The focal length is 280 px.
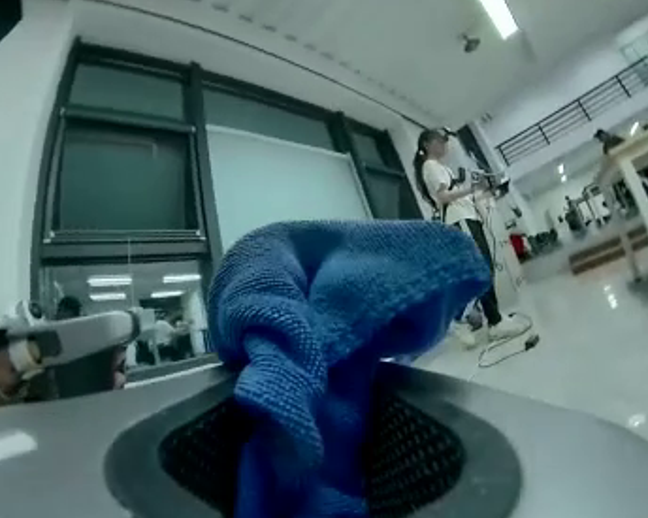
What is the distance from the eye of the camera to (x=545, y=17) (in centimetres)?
200.9

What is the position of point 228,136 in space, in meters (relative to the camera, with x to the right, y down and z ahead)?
(-0.704, -0.891, 1.907)

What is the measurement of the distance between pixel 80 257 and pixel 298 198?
4.933ft

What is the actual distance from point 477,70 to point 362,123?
1672 millimetres

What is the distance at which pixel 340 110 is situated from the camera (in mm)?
2796

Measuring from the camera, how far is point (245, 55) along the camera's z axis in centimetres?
184.9

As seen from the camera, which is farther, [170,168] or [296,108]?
[296,108]

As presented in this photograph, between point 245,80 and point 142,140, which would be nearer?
point 142,140

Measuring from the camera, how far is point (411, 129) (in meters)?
3.344

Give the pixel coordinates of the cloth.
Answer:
[315,370]

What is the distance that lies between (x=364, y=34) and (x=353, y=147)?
1102mm

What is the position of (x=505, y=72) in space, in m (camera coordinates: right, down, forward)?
(2.446, -2.409, 2.919)

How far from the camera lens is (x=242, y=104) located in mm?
2138

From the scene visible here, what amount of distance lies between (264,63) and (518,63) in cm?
325.1

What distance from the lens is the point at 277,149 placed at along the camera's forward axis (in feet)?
7.126

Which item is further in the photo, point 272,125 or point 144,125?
point 272,125

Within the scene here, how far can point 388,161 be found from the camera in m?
3.309

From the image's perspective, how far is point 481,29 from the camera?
2.205 metres
